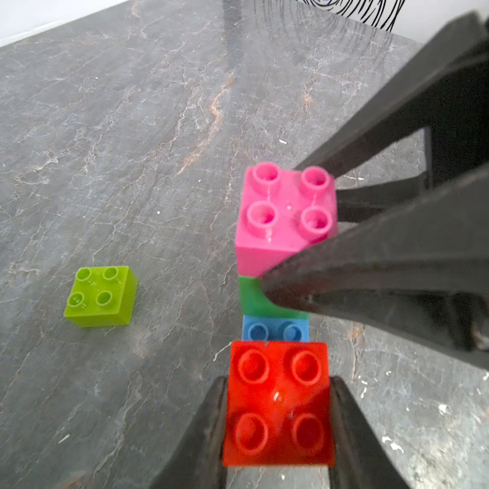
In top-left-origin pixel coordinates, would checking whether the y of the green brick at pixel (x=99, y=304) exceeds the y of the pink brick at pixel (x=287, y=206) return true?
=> yes
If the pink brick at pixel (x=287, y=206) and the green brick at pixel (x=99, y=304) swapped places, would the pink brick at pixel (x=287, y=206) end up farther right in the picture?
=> no
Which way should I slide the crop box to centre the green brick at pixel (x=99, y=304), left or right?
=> left
